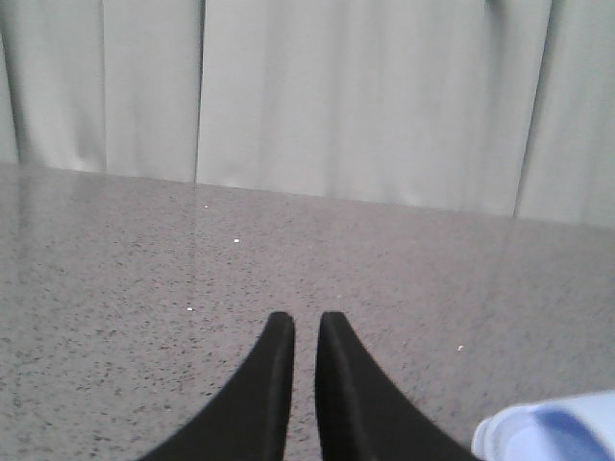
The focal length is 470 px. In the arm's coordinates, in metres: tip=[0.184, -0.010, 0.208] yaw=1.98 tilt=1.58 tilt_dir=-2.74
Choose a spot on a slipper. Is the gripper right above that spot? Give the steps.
Slipper: pixel (548, 438)
Where the gripper would land: below the picture
Error right in the picture ≈ 0.127 m
Error up in the picture ≈ 0.078 m
Picture right, in the arm's axes = (cos(yaw), sin(yaw)) = (cos(1.98), sin(1.98)) = (-0.398, 0.917)
Picture up, in the arm's axes = (-sin(yaw), cos(yaw)) = (-0.917, -0.398)
Move = error right × picture right + error up × picture up = 0.127 × (-0.398, 0.917) + 0.078 × (-0.917, -0.398) = (-0.122, 0.085) m
Goal = tip + move = (0.184, -0.010) + (-0.122, 0.085) = (0.062, 0.075) m
Length of the move = √((-0.122)² + 0.085²) = 0.149 m
Lined up (within 0.02 m)? 0.149 ≥ 0.02, so no
